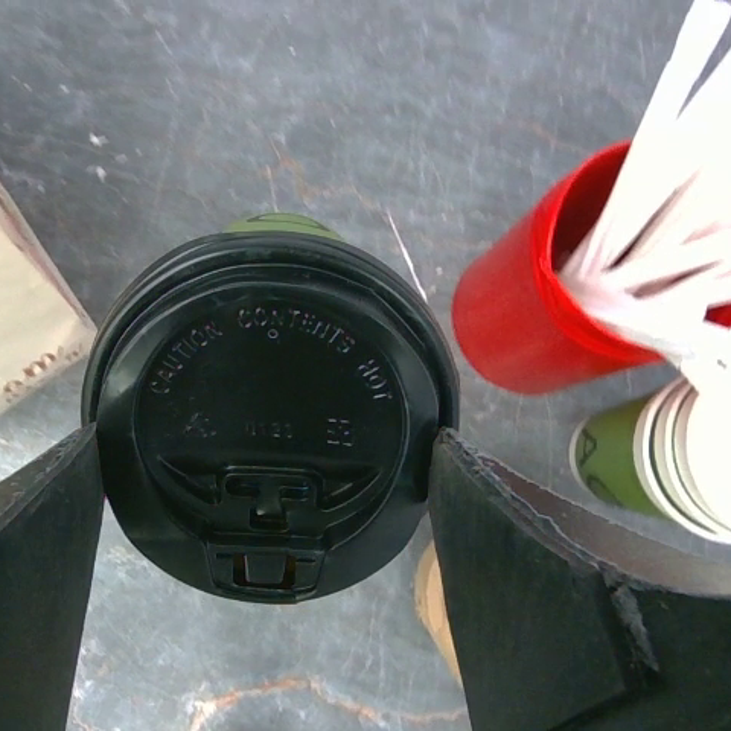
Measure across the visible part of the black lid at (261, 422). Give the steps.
Physical size ~ 8.7 cm
Endpoints: (202, 588), (328, 238)
Size in pixels = sqrt((328 - 202)**2 + (588 - 238)**2) = 372 px
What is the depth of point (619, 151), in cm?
31.6
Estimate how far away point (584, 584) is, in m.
0.073
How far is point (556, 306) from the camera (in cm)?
31.1
